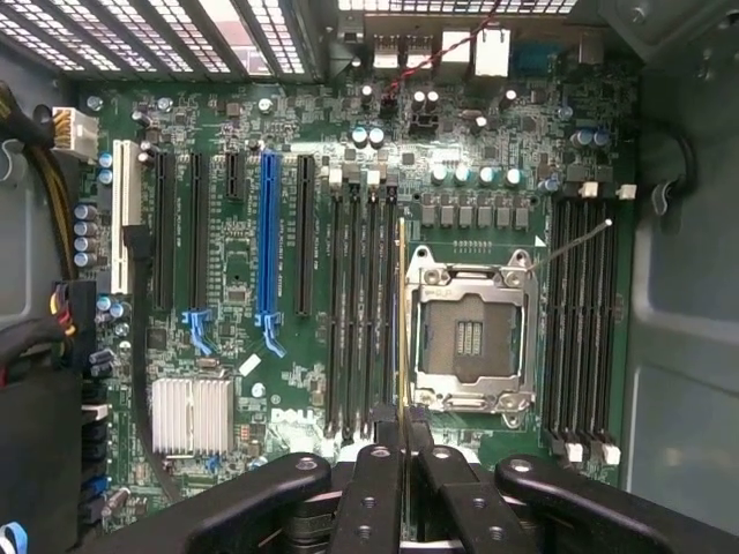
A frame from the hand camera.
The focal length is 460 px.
How do the surface at (664, 36) and the surface at (609, 90) compare, which is closer to the camera?
Answer: Going with the surface at (664, 36).
Let me check the distance from the surface at (609, 90) to the surface at (480, 403). (in cm)
Answer: approx 19.3cm
How far is it from the surface at (395, 121) over to the surface at (647, 38) (cm)?
Answer: They're about 12.4cm apart.
